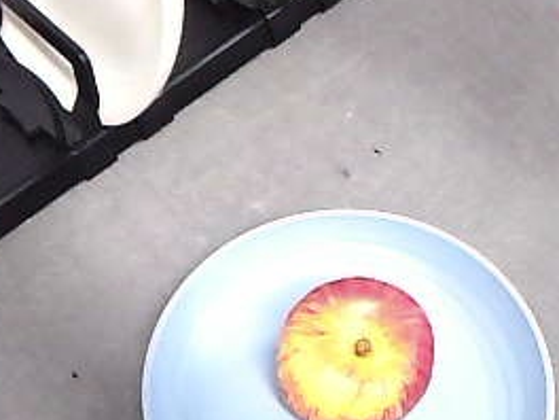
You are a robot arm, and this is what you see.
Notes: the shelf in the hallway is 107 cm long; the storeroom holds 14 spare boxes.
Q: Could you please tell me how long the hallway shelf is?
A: The hallway shelf is 107 cm long.
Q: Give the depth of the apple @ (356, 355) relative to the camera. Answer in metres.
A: 0.458 metres
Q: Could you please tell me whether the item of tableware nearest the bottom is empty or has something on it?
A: It has an apple on it.
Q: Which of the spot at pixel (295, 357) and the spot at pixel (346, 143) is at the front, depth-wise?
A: the spot at pixel (295, 357)
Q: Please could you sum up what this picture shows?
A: The picture shows an apple on a light blue plate, with part of a black rack nearby on a grey surface.
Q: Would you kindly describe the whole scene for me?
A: A red and yellow apple sits on a light blue plate on a grey surface with a few dark specks. In the upper left corner there is a black rack holding a white, rounded item.
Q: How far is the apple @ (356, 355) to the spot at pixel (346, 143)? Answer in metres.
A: 0.161 metres
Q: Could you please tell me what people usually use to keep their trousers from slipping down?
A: A belt
